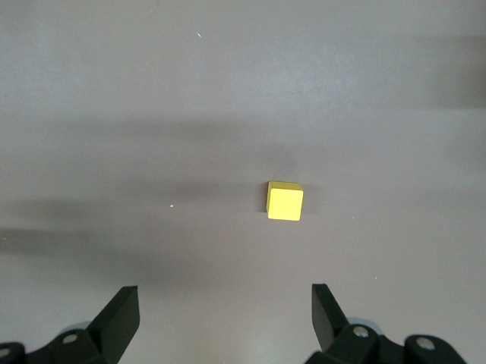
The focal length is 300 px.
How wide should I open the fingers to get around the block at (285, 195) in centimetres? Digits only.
5.2
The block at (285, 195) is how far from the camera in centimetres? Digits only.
44.9
